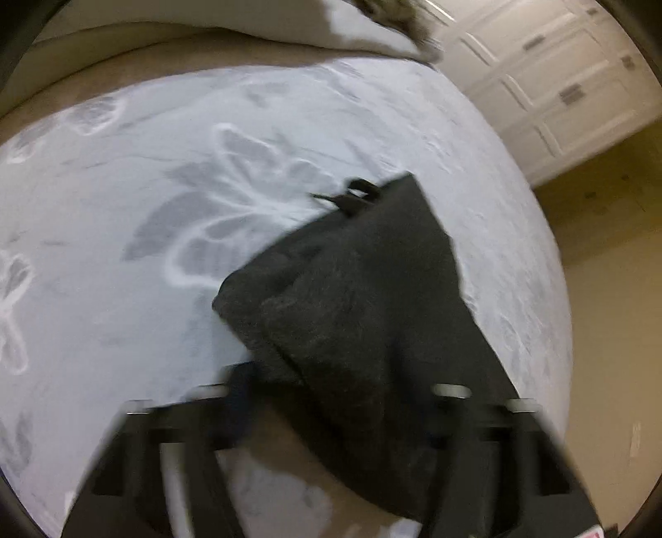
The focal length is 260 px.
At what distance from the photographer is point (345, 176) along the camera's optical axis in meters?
0.207

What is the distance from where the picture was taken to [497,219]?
1.369ft

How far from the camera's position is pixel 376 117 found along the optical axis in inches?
11.23

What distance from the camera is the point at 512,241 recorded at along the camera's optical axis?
435mm

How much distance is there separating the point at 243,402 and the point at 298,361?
0.032 m

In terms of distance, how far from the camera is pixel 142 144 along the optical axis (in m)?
0.117

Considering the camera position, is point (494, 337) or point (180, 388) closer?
point (180, 388)

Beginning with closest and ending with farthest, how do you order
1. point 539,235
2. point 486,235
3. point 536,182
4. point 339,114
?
point 339,114
point 486,235
point 539,235
point 536,182

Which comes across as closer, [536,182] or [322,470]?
[322,470]

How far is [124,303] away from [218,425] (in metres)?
0.081

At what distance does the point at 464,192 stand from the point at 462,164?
9.7cm

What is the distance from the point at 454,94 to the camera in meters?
0.726

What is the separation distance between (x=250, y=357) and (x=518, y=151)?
213.5 cm

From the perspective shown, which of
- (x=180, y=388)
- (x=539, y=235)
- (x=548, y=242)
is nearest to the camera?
(x=180, y=388)

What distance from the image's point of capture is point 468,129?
58.3cm

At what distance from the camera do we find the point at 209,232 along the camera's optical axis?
130 mm

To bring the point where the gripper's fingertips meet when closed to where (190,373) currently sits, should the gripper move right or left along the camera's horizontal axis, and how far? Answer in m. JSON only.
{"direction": "left", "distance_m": 0.068}

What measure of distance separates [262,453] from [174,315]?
8.3 cm

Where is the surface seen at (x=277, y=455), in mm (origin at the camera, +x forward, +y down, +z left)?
(108, 93, 29)

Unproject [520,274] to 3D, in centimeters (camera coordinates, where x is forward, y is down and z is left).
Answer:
(40.4, -0.7, -36.8)

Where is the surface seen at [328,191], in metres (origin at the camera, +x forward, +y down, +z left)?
(0.190, -0.067, 0.003)

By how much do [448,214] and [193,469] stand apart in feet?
1.098

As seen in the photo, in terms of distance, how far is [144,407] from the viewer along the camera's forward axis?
0.276 ft

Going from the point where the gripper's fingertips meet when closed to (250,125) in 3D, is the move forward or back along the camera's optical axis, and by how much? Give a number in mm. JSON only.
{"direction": "forward", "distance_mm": 40}

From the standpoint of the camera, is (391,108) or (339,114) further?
(391,108)

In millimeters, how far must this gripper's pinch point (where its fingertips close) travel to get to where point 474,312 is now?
201

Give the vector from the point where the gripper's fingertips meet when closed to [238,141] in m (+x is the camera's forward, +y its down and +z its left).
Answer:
(0.028, -0.135, 0.069)
